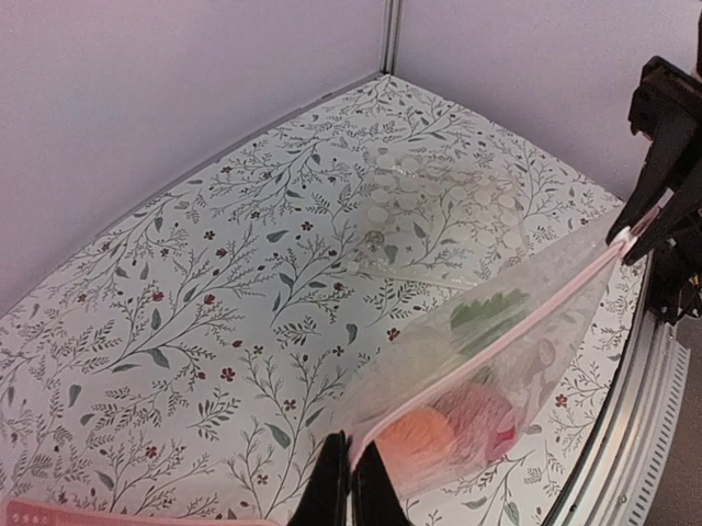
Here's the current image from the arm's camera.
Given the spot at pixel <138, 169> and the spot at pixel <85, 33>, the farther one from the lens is the spot at pixel <138, 169>.
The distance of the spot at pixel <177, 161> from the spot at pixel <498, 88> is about 68.4 cm.
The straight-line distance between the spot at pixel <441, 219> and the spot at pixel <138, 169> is 48.6 cm.
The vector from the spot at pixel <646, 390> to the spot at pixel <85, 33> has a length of 88.9 cm.
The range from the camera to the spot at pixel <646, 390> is 38.2 cm.
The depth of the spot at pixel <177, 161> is 58.3 cm.
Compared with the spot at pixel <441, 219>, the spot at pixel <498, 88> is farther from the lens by 18.6 cm.
